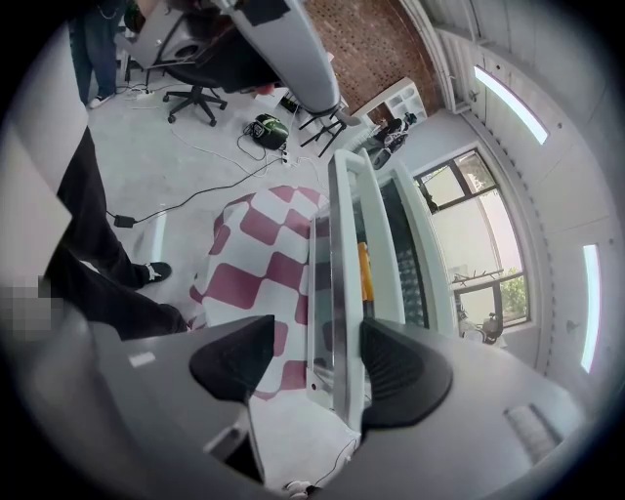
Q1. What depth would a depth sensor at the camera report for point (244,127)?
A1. That's 1.23 metres.

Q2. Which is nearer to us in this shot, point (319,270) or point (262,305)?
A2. Point (262,305), by the look of it.

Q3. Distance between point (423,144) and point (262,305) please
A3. I get 3.82 metres.

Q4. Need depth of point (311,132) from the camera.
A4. It's about 2.14 metres away.

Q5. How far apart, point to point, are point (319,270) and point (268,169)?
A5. It's about 1.37 metres.

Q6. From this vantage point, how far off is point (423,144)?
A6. Depth: 2.32 metres.

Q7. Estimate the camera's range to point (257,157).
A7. Maybe 1.26 metres.

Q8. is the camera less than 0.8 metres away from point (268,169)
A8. Nope.

